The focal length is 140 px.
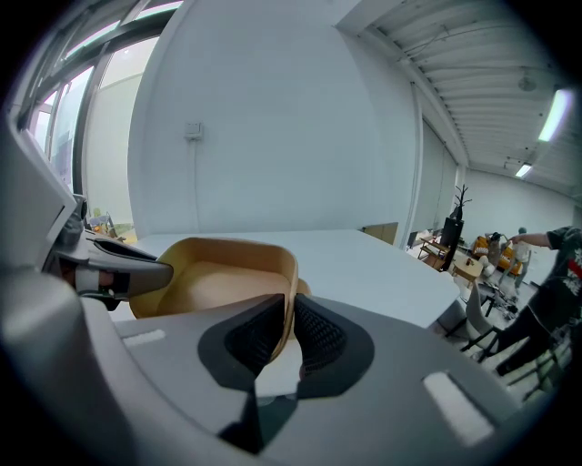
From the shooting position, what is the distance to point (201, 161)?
21.86 inches

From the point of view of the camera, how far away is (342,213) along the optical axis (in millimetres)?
891

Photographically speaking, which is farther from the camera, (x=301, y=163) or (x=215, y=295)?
(x=301, y=163)

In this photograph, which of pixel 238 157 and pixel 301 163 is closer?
pixel 238 157

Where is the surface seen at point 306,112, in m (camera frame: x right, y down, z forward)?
(0.087, -0.653, 0.634)

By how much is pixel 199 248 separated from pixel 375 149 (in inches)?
47.20

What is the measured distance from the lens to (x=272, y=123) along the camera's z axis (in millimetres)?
602

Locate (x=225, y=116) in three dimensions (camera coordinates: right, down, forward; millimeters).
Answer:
(-317, -543, 522)

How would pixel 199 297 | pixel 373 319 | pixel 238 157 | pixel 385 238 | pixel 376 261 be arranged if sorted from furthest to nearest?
pixel 385 238 → pixel 238 157 → pixel 376 261 → pixel 199 297 → pixel 373 319

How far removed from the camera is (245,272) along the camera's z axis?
0.157 m

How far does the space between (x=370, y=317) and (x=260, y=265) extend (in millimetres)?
123

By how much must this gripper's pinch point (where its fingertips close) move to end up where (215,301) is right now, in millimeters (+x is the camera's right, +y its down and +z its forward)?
(-81, 31, 29)

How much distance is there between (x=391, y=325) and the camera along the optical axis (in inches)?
2.10

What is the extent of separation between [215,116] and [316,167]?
1.930 ft

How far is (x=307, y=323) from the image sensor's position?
83mm

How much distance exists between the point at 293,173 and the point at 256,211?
11.16 inches

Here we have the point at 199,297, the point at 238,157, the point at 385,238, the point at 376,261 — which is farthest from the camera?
the point at 385,238

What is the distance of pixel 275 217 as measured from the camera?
746 millimetres

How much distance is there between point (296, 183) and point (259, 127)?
13.74 inches

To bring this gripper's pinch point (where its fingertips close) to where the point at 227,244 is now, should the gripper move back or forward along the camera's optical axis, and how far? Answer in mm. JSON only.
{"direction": "forward", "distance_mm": 49}

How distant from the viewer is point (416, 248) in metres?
1.966

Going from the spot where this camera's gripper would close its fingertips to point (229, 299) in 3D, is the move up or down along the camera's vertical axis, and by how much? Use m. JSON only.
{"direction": "down", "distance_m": 0.027}

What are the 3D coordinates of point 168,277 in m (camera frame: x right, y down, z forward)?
(-0.154, 0.060, 0.134)

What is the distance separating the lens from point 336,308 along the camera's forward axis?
0.078 m

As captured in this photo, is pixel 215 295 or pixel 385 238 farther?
pixel 385 238

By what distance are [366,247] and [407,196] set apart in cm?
116.9

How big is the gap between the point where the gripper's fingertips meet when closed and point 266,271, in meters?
0.056
